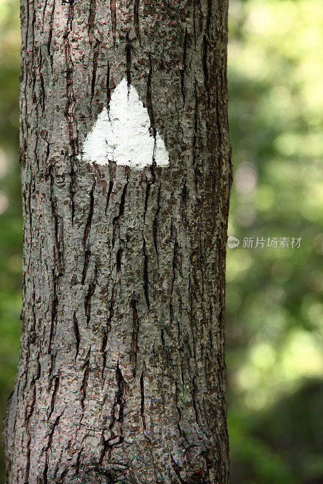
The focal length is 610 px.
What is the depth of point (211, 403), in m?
0.840
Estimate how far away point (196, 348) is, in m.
0.830
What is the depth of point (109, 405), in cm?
80.8
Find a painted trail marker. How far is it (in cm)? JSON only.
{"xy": [124, 133], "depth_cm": 80.8}
